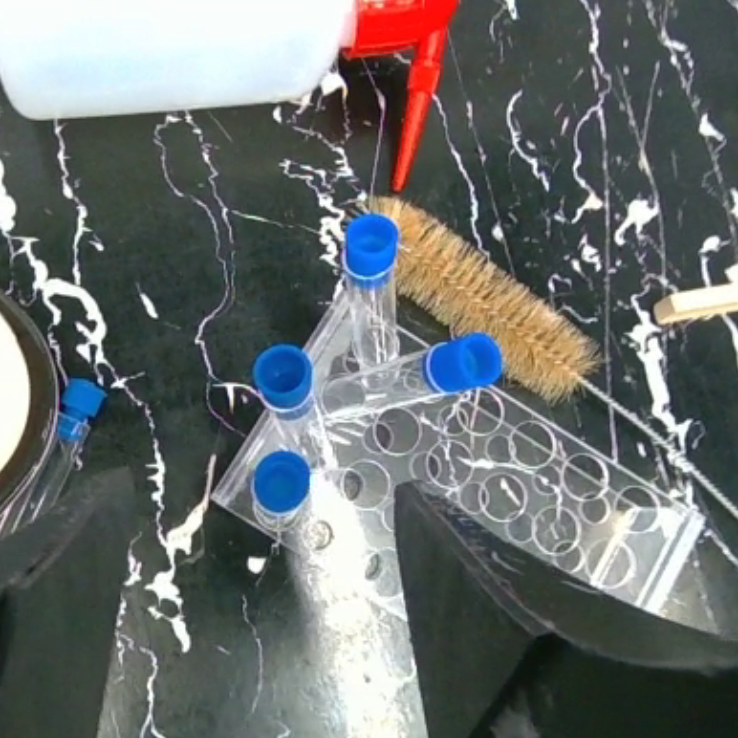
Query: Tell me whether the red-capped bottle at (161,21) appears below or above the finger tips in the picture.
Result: above
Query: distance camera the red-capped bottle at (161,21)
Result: 0.222 m
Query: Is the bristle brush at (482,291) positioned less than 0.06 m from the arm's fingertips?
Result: nope
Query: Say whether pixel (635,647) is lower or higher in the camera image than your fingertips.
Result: lower
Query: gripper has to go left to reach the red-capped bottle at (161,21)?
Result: yep
